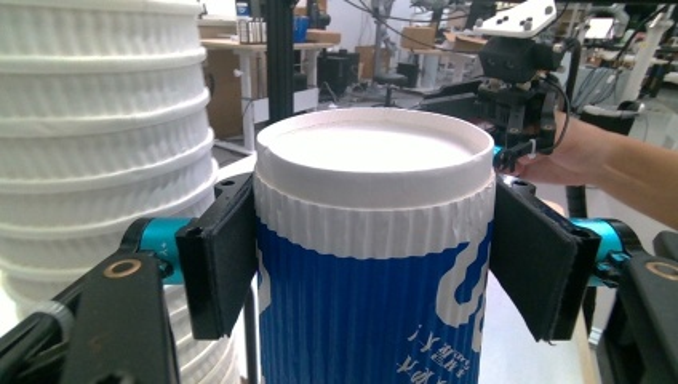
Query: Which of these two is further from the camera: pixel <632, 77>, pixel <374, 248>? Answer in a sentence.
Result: Pixel <632, 77> is deeper.
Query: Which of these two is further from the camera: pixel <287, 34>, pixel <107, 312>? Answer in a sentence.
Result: Pixel <287, 34> is deeper.
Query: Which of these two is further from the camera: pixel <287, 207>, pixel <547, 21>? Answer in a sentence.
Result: Pixel <547, 21> is deeper.
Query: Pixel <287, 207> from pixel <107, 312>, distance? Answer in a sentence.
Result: The distance is about 3.5 cm.
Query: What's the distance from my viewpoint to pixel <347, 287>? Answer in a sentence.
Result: I'd say 7.1 cm.
